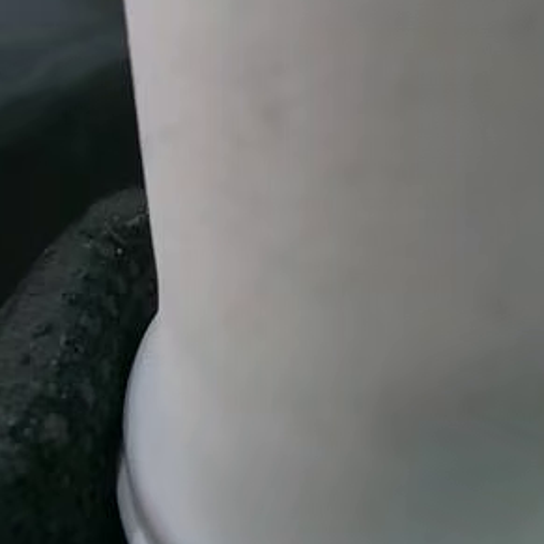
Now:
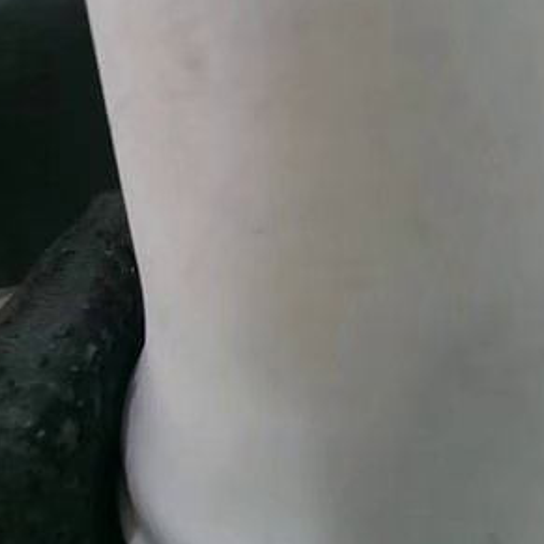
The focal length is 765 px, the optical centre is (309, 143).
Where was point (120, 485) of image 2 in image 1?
on the gripper
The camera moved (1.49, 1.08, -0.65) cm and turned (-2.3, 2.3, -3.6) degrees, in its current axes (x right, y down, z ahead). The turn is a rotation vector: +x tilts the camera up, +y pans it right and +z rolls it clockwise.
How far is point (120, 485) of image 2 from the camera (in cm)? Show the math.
In image 1: it moves with the camera, so can't triangulate
Depth by eye ≈ 6.6 cm
